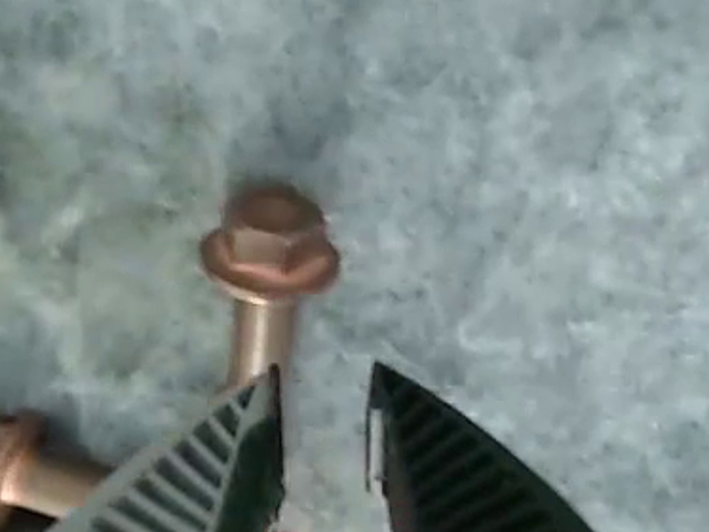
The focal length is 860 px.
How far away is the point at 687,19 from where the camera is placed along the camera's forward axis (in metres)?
0.122

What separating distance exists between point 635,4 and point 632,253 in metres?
0.039

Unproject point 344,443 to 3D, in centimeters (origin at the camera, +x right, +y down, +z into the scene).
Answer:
(-0.2, 3.2, 15.3)

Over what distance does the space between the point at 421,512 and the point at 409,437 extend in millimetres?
15

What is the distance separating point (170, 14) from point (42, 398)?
0.224 ft

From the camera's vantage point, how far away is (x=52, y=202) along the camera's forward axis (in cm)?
13.0

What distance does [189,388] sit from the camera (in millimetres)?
146

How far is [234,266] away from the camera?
0.126 m

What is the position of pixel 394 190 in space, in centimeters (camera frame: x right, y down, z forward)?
(0.6, -1.1, 13.2)

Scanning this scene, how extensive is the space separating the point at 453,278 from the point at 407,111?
0.029 metres

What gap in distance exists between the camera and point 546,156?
130 millimetres

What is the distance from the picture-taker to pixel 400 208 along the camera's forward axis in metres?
0.133

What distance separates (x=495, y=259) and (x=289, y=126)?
3.9cm

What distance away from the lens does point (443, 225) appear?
0.135 metres

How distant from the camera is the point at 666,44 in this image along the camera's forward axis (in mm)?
124

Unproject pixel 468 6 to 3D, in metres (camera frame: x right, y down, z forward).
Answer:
(0.016, -0.036, 0.120)

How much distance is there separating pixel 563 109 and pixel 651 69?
1.3 centimetres

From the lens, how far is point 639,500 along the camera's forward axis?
0.163 m
